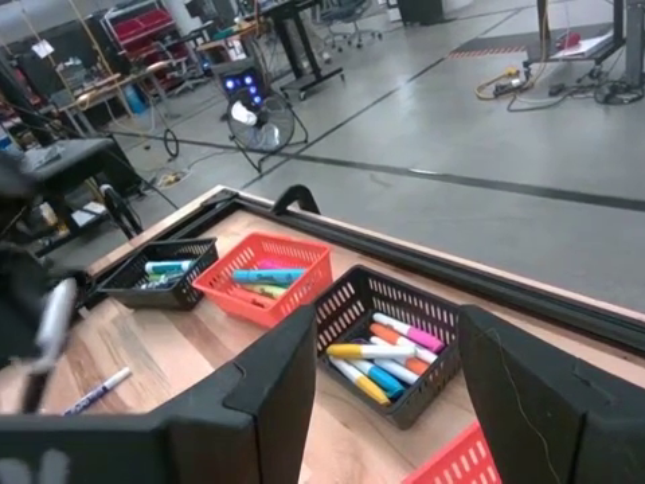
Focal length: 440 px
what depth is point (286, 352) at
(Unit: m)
roughly 0.08m

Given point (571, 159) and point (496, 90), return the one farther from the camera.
point (496, 90)

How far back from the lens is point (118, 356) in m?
roughly 0.57m

